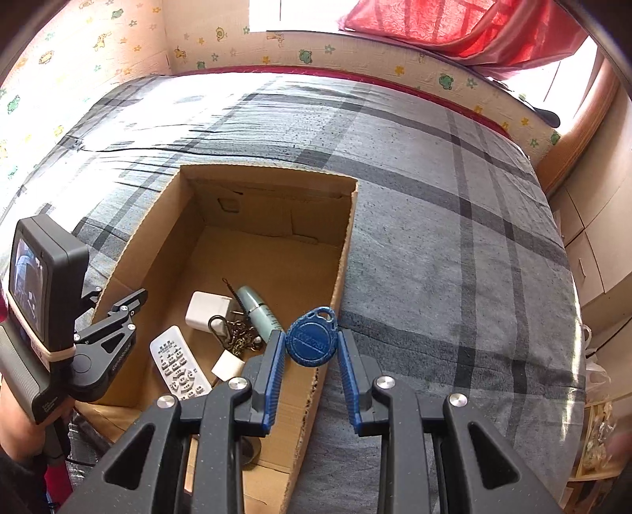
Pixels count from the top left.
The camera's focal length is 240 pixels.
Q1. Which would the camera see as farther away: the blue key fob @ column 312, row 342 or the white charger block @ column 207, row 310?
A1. the white charger block

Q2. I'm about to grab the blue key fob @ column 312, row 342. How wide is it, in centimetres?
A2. 2.7 centimetres

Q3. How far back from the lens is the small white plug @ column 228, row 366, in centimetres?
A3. 22.1 centimetres

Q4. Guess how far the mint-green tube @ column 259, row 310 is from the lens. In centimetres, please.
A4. 25.0 centimetres

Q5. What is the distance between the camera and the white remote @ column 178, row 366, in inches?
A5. 8.7 inches

